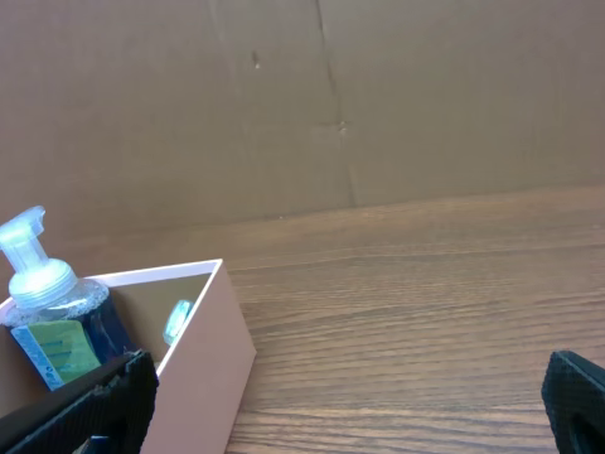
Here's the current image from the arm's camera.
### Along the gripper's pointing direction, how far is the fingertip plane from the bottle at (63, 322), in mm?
180

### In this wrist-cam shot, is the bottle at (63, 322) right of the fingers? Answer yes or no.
no

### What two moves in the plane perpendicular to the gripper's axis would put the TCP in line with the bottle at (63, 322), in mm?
218 left / 127 down

